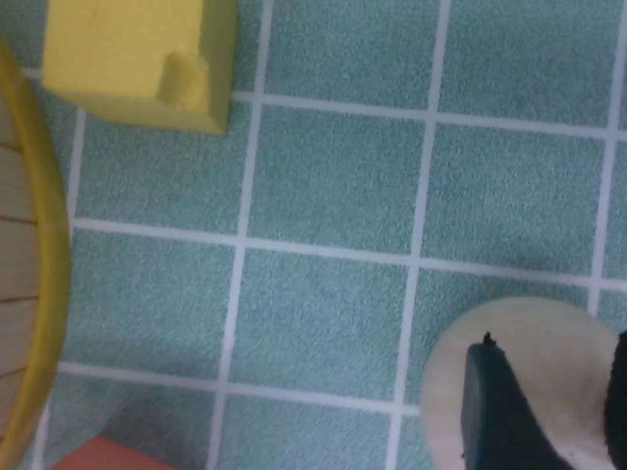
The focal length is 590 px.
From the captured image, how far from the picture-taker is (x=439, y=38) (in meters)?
0.16

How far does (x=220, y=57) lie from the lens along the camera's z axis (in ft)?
0.49

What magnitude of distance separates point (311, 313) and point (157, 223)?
0.05 metres

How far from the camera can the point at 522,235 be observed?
0.509 ft

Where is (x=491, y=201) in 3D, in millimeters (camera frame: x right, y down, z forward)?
(47, -9, 157)

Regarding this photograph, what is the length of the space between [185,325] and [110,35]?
0.08m

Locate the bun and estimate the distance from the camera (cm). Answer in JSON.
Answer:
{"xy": [545, 378], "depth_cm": 12.5}

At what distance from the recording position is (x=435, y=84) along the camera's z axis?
157 mm

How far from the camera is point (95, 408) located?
172 mm

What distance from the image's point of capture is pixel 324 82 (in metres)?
0.16

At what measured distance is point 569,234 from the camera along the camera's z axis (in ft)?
0.50

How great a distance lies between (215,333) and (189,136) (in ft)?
0.18

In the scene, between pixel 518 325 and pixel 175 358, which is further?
pixel 175 358

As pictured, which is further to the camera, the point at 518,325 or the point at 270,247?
the point at 270,247

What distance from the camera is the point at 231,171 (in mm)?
163

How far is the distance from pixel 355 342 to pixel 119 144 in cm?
8.6

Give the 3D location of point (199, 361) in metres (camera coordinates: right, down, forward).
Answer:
(-0.031, 0.035, 0.163)
